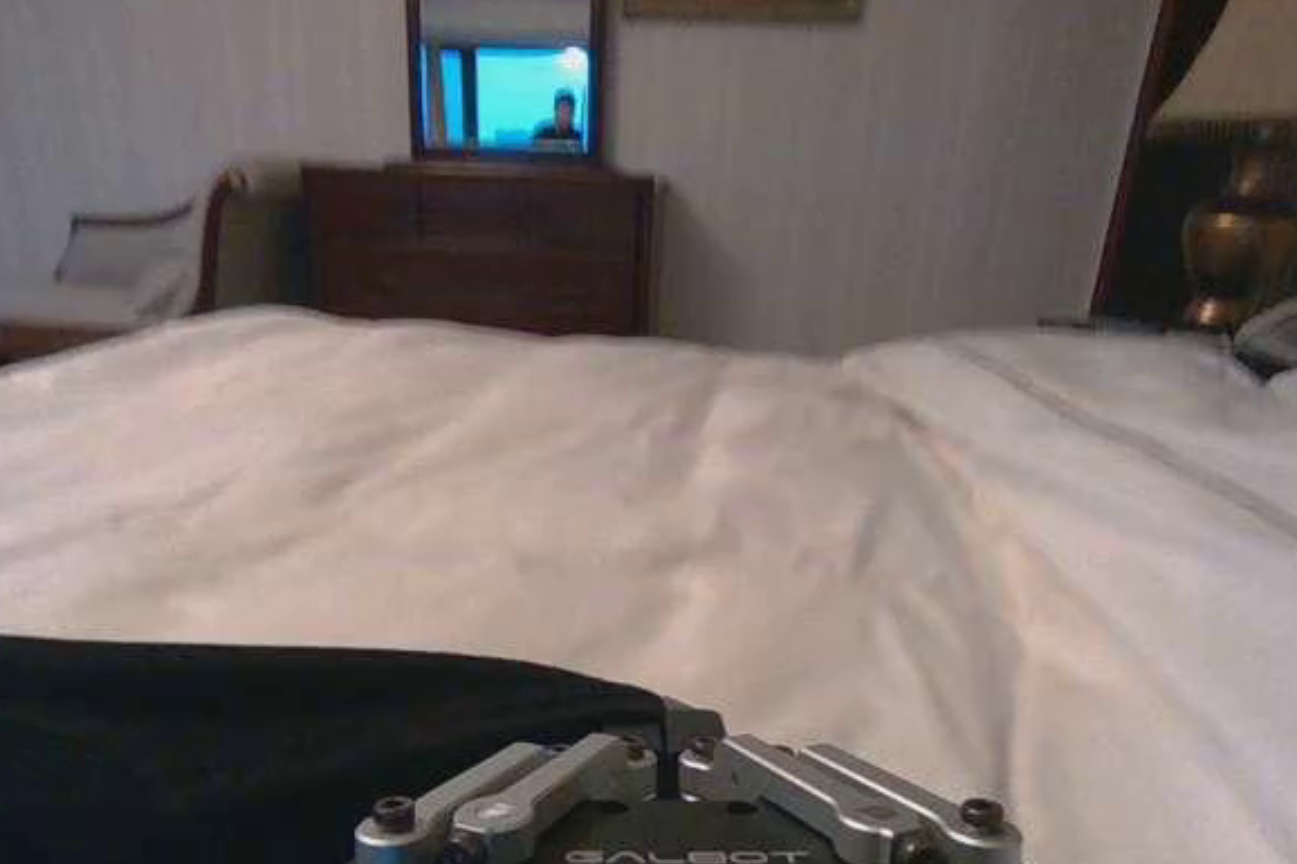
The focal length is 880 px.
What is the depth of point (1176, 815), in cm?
41.2
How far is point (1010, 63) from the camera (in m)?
2.889
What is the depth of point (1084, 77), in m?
2.875
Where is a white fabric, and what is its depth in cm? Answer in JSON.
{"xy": [1024, 566], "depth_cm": 68.1}
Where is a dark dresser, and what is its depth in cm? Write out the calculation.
Pixel: (537, 247)
Opposite edges: (311, 244), (652, 252)
Span in the image = √((652 - 311)² + (252 - 244)²) = 341 px
Actual span ≈ 113.4 cm
Distance = focal length · actual span / span in the image = 880 · 113.4 / 341 = 292.6 cm
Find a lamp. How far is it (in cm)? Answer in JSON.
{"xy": [1264, 84], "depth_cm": 165.9}
